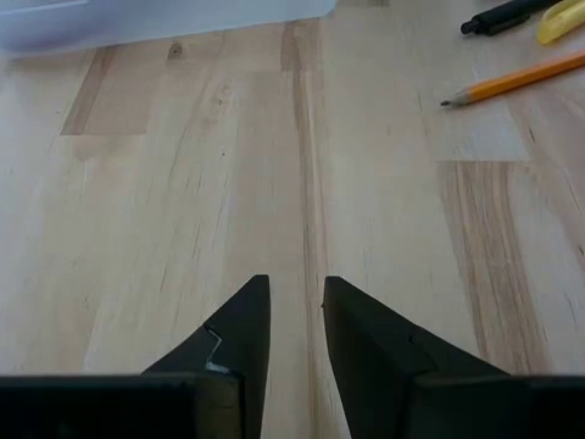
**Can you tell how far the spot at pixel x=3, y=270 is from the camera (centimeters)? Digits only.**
14.8

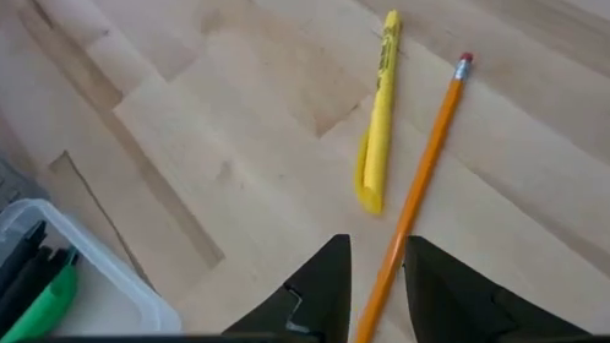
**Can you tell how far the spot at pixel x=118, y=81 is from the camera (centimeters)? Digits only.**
32.2

